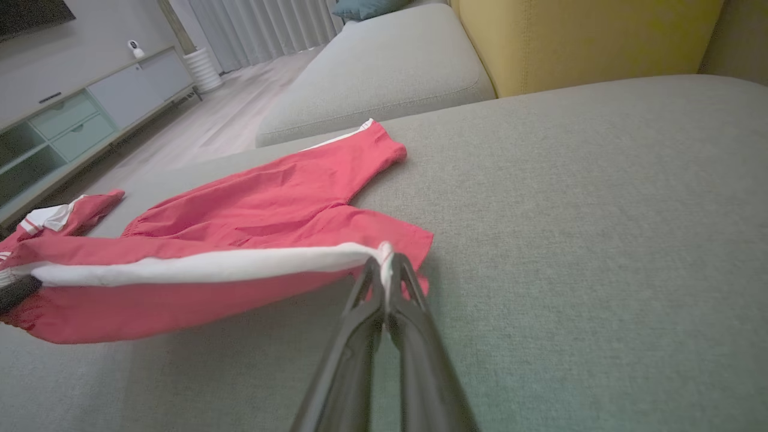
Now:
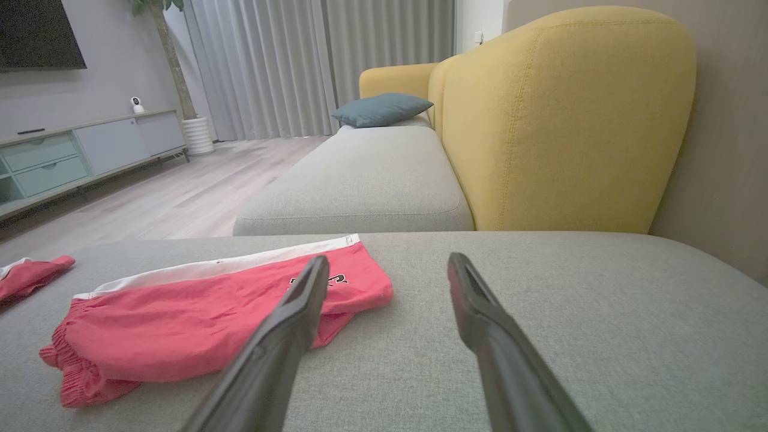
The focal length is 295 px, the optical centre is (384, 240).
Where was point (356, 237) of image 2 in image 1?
[371, 121]
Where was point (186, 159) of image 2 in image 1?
[199, 98]
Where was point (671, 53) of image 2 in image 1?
out of view
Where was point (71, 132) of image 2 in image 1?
[84, 90]
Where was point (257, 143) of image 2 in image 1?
[262, 66]
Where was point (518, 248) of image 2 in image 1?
[538, 104]
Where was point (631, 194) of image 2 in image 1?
[674, 30]
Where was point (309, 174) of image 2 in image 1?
[317, 77]
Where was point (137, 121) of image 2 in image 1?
[141, 66]
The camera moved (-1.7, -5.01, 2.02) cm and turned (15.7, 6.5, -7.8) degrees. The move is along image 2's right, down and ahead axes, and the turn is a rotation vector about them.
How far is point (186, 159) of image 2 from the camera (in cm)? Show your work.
In image 1: (199, 98)
Lens distortion: small
Without the rotation = (199, 98) rotated by (-15.7, -6.5, 7.8) degrees = (187, 157)
Parallax in y = 157 - 159 = -2 px, too small to triangulate
Estimated depth: about 298.2 cm
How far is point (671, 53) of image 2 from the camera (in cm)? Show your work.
In image 1: out of view, so can't triangulate
Estimated depth: about 40.7 cm
